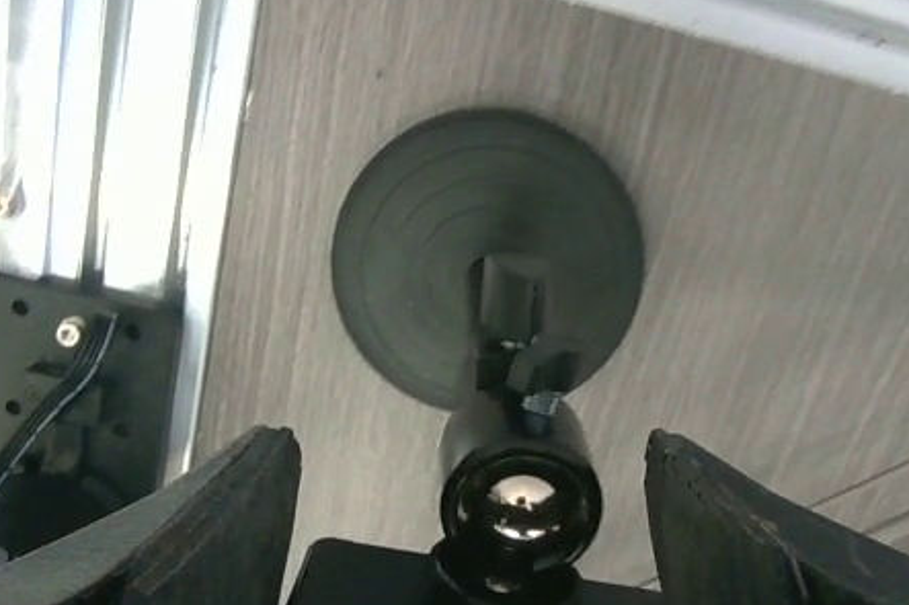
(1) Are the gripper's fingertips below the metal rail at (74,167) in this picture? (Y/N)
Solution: Y.
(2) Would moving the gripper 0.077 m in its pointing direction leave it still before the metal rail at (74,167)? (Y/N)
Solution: Y.
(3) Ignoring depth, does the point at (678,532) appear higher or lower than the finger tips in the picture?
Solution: Lower.
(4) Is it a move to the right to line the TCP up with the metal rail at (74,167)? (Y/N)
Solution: N.
